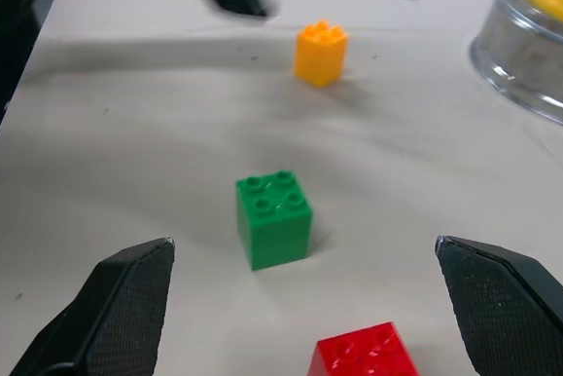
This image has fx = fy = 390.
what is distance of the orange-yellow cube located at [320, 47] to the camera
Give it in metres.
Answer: Around 0.287m.
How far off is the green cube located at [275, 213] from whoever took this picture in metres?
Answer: Around 0.176m.
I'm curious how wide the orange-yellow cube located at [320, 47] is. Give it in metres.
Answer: Around 0.038m.
